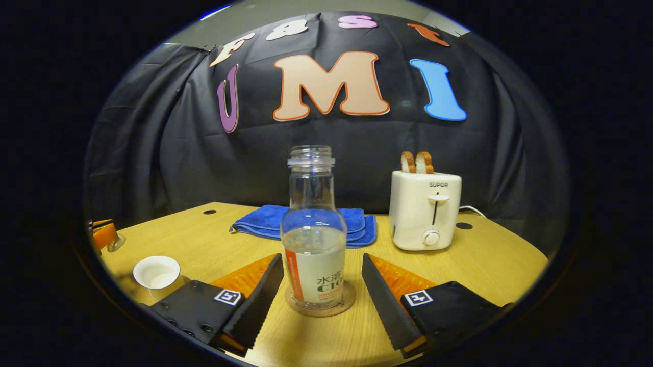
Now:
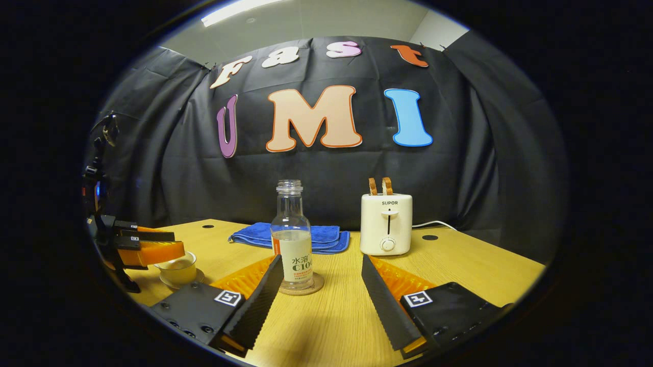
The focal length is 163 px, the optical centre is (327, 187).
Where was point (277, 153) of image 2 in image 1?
[287, 122]
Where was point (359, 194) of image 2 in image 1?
[388, 171]
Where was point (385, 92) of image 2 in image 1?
[411, 61]
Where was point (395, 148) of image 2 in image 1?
[427, 120]
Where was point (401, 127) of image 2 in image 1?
[432, 98]
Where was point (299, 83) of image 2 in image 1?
[310, 50]
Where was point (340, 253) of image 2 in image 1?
[368, 246]
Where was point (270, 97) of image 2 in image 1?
[277, 63]
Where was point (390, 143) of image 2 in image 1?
[421, 114]
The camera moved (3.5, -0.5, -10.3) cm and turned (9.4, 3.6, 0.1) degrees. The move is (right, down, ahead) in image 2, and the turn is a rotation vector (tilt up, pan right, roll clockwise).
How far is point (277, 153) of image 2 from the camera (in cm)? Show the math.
Match in image 1: (287, 122)
Lens distortion: too large to triangulate
Depth by eye ≈ 63.1 cm
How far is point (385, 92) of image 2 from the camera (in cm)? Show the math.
Match in image 1: (411, 61)
Lens distortion: too large to triangulate
Depth by eye ≈ 53.7 cm
